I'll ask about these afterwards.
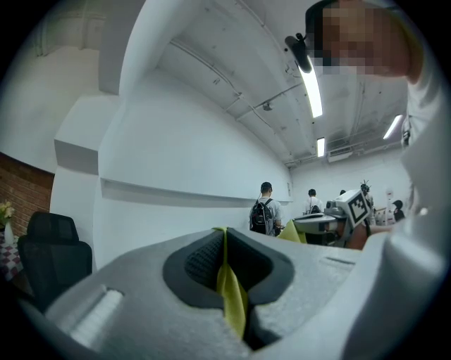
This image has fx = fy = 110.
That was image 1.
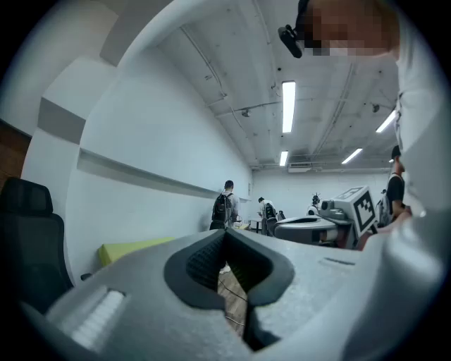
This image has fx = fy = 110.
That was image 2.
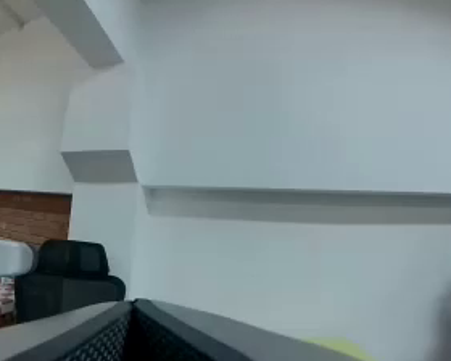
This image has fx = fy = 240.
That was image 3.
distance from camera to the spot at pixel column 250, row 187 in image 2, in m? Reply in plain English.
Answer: Roughly 4.7 m from the viewpoint.
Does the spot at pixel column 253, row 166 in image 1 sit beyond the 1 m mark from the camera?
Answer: yes
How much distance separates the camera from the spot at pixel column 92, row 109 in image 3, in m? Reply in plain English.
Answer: I'd say 1.1 m.
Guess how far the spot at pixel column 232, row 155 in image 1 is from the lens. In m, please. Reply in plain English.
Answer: 1.7 m.
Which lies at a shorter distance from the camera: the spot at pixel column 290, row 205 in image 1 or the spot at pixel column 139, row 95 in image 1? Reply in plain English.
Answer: The nearer one is the spot at pixel column 139, row 95 in image 1.
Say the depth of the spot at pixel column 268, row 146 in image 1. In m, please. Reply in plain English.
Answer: 3.0 m, roughly.
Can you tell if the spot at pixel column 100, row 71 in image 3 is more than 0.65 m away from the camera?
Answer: yes
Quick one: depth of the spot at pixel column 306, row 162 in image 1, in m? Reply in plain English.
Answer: About 3.9 m from the camera.
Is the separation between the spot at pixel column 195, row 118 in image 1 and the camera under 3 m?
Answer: yes
